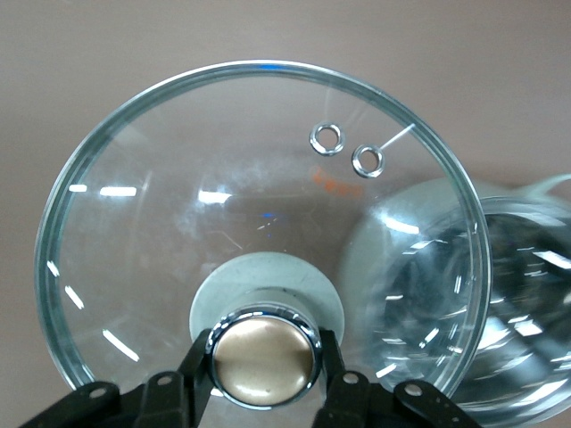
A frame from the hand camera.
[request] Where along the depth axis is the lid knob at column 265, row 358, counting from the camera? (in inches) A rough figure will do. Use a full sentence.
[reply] From the viewpoint of this photo, the lid knob at column 265, row 358 is 5 in away.
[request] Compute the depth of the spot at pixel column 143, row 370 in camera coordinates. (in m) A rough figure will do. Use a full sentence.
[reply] The spot at pixel column 143, row 370 lies at roughly 0.20 m from the camera.
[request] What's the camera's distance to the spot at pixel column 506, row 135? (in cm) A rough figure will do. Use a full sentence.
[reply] The depth of the spot at pixel column 506, row 135 is 40 cm.
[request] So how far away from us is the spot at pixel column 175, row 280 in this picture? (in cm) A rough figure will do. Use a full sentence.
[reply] From where the picture was taken, the spot at pixel column 175, row 280 is about 20 cm away.
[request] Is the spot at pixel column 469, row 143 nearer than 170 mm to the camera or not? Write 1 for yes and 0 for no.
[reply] 0
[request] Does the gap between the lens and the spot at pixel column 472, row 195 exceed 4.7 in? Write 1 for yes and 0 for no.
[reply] 1
